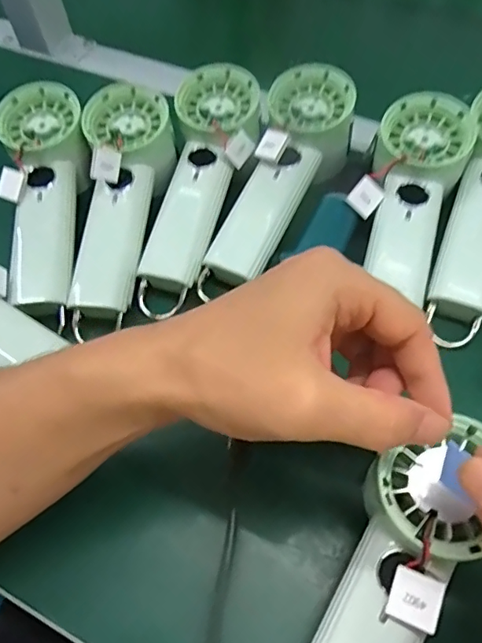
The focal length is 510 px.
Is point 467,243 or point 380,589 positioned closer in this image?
point 380,589

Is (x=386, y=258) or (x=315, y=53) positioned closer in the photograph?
(x=386, y=258)

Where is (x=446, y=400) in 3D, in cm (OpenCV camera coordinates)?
(8.7, 3.4, 21.8)

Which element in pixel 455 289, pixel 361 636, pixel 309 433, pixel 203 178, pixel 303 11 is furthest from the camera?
pixel 303 11

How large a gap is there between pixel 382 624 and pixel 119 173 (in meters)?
0.311

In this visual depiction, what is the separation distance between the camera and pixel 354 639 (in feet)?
0.732

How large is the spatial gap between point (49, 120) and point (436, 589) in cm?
38.8

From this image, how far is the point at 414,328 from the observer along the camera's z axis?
215 millimetres

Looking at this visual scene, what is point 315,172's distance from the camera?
1.257 feet

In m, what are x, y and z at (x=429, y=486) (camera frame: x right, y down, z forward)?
(0.086, 0.075, 0.234)

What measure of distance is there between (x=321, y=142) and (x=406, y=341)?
8.21 inches

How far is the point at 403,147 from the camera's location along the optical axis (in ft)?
1.172

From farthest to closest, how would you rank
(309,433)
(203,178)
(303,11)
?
(303,11) → (203,178) → (309,433)

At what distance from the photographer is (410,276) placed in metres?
0.332

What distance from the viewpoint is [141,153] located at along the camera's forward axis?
14.30 inches

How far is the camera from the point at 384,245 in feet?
1.109

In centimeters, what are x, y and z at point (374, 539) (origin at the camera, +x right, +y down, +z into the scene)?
(6.3, 10.2, 23.9)

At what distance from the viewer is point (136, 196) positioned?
36.4 centimetres

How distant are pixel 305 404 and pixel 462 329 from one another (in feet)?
0.653

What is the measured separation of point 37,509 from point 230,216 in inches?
8.77

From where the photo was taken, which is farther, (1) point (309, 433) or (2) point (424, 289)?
(2) point (424, 289)

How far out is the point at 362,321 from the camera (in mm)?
210

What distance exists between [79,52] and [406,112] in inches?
13.49
